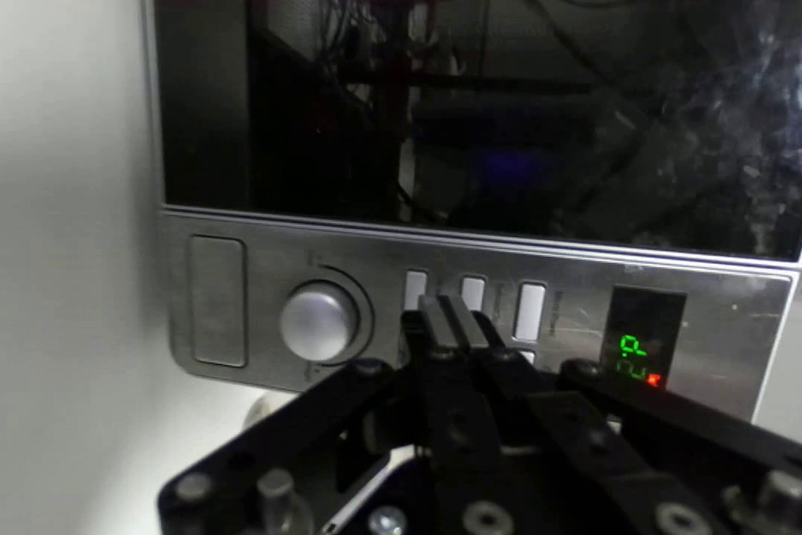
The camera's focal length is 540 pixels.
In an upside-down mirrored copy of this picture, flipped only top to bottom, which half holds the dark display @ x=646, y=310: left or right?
right

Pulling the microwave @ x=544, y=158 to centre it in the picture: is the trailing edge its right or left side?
right

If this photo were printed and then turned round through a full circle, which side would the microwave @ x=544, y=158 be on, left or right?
right

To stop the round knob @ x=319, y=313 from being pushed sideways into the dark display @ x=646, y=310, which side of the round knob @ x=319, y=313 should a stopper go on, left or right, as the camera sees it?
right

